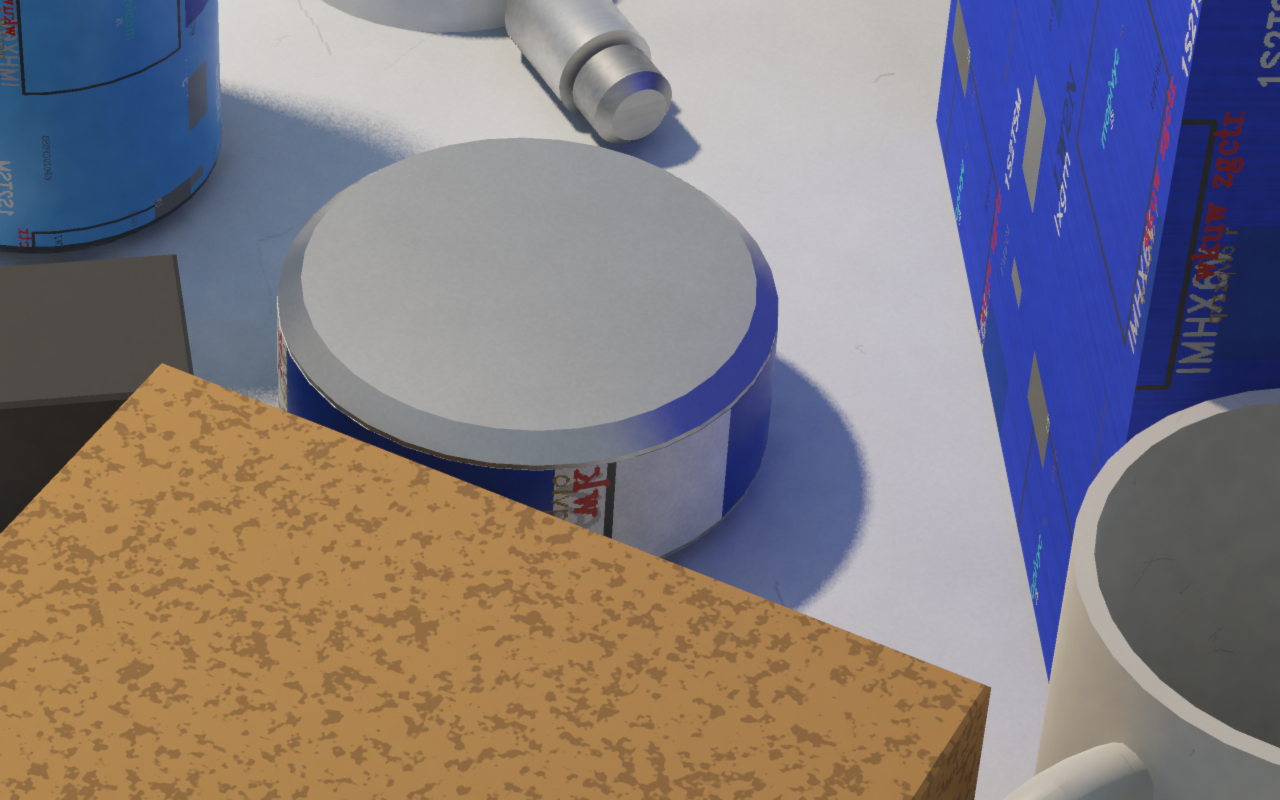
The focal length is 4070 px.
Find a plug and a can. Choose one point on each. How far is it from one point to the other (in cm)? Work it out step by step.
Plug: pixel (592, 63), depth: about 76.4 cm
Can: pixel (540, 333), depth: about 67.6 cm
Difference across the image: about 5.3 cm
Depth difference = 76.4 - 67.6 = 8.8 cm
Distance = sqrt(difference across the image^2 + depth difference^2) = sqrt(5.3^2 + 8.8^2) = 10.3 cm
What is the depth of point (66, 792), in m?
0.59
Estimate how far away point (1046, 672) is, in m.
0.67
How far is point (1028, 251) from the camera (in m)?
0.68
